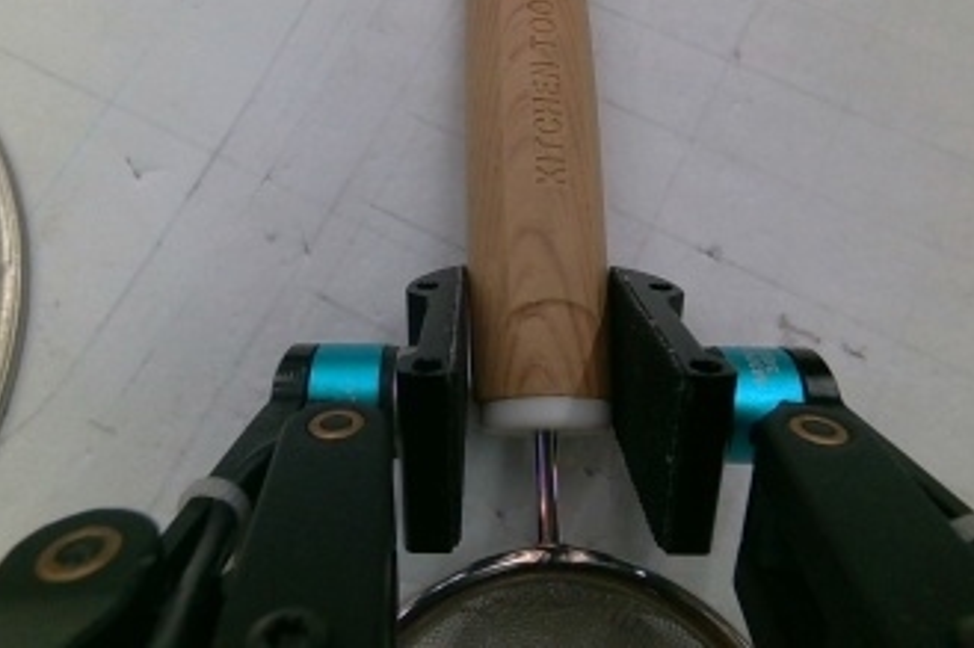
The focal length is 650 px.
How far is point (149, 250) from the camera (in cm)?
11.7
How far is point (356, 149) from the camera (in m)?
0.122
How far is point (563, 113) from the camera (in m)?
0.094
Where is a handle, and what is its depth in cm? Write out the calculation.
Position in the image: (537, 116)
Opposite edges: (470, 170), (600, 167)
Span in the image = √((600 − 470)² + (170 − 167)²) = 130 px
Physical span ≈ 1.9 cm
Depth = focal length × physical span ÷ span in the image = 650 × 1.9 ÷ 130 = 9.5 cm
